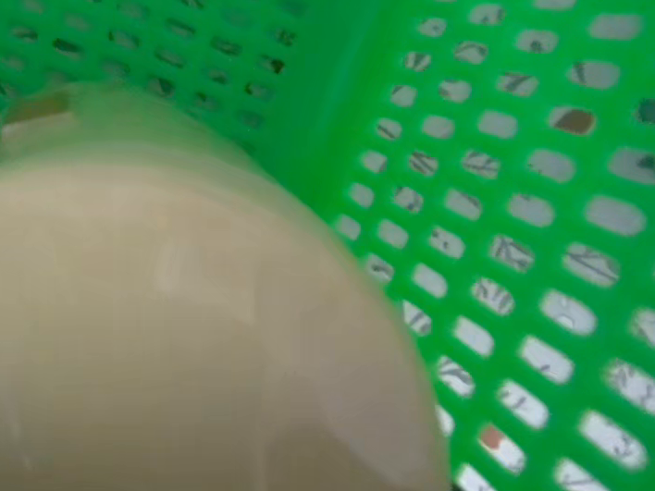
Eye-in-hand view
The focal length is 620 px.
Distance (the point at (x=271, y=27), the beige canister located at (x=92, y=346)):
11 cm
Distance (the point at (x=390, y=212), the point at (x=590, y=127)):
4 cm
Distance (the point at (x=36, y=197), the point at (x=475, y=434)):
8 cm
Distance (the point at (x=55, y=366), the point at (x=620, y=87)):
9 cm
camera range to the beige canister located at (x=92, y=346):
6 cm
